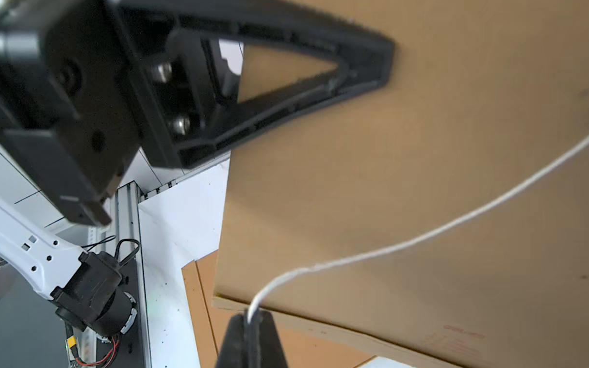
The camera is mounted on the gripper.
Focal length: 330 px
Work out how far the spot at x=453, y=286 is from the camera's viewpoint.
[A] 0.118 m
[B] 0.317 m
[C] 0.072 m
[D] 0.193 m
[D] 0.193 m
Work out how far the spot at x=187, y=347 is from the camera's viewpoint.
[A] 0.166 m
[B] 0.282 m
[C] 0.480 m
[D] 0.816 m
[C] 0.480 m
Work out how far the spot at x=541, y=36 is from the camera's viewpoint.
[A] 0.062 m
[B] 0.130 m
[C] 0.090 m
[C] 0.090 m
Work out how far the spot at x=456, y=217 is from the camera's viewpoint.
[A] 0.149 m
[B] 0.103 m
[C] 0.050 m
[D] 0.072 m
[A] 0.149 m
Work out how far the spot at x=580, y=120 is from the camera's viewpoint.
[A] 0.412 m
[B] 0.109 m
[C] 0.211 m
[B] 0.109 m
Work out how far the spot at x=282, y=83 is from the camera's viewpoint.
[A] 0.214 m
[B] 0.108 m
[B] 0.108 m
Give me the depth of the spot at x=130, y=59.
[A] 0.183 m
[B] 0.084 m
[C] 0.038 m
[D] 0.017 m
[B] 0.084 m
